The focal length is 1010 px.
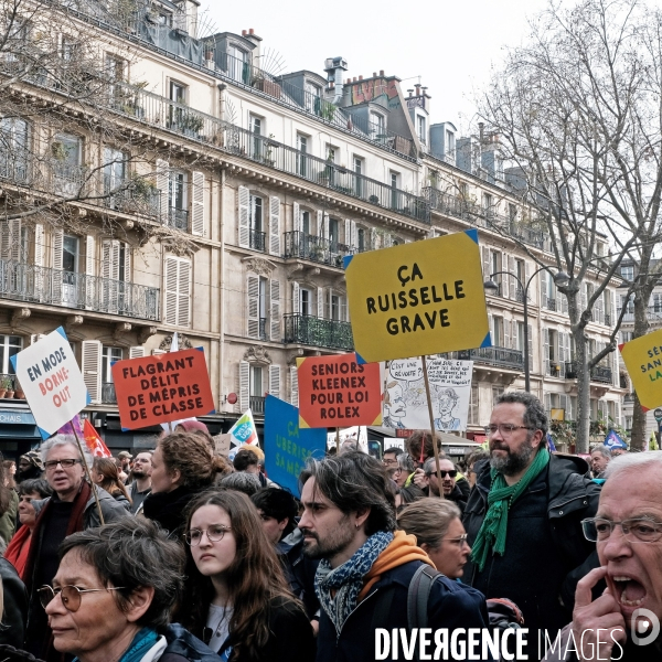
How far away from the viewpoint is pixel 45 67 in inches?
558

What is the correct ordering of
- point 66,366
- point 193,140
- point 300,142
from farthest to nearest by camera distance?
point 300,142 > point 193,140 > point 66,366

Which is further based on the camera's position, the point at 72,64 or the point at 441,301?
the point at 72,64

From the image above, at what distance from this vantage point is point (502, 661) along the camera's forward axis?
3340mm

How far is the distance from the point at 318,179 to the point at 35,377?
2785 centimetres

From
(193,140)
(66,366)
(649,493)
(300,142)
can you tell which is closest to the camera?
(649,493)

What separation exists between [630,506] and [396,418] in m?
11.5

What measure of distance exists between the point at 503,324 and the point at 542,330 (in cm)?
341

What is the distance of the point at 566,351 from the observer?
50.3m

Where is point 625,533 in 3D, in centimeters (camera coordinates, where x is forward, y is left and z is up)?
(229, -66, -46)

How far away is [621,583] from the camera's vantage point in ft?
7.38

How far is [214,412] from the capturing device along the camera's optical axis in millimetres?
28797

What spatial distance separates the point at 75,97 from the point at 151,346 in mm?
14853

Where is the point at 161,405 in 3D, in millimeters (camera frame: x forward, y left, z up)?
(8656, 1445, -635)

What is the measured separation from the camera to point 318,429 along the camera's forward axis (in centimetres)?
867

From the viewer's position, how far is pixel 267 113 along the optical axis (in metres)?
33.4

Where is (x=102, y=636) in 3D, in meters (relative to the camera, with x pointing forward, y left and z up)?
(3.04, 0.69, -0.91)

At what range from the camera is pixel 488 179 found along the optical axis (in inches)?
1852

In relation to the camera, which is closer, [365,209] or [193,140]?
[193,140]

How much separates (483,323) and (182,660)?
3.41 metres

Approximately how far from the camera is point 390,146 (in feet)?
133

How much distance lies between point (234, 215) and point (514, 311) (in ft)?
63.2
